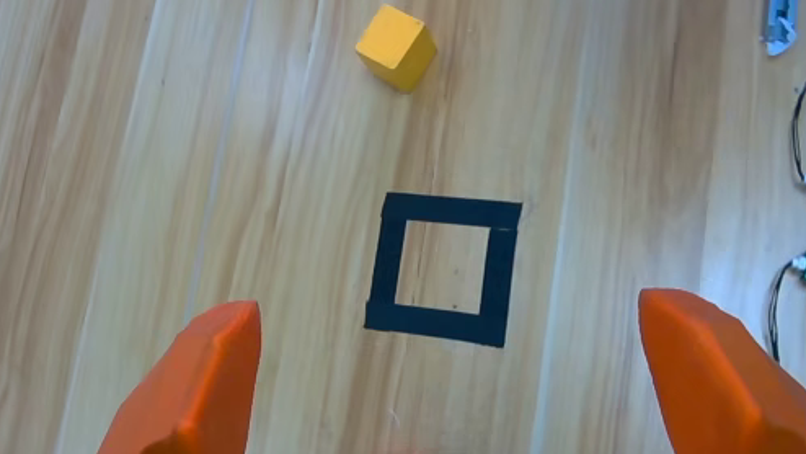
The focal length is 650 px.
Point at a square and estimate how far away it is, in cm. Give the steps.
Location: (483, 327)
Opposite edges: (434, 334), (450, 198)
Apparent span = √((450 − 434)² + (334 − 198)²) = 137 px
Actual span ≈ 9.9 cm
Depth = focal length × actual span / apparent span = 650 × 9.9 / 137 = 47.0 cm
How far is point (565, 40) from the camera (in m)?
0.46
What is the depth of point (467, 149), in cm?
46.8
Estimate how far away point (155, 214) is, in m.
0.54
